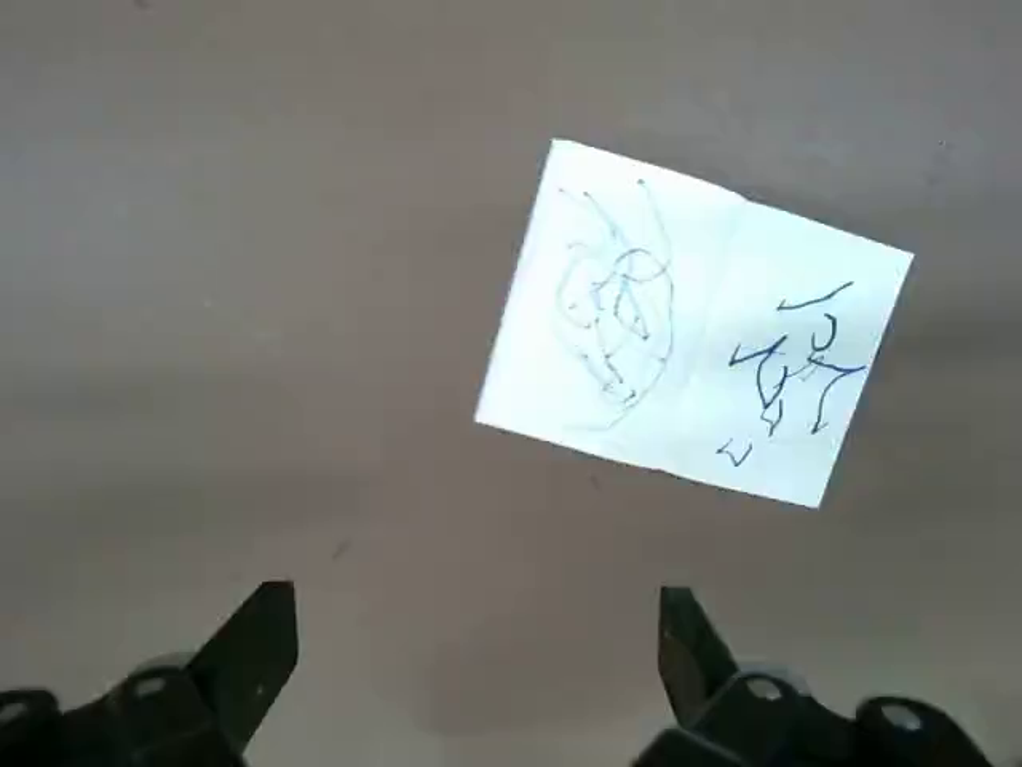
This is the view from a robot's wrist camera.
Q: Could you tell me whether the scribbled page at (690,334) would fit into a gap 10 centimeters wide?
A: No.
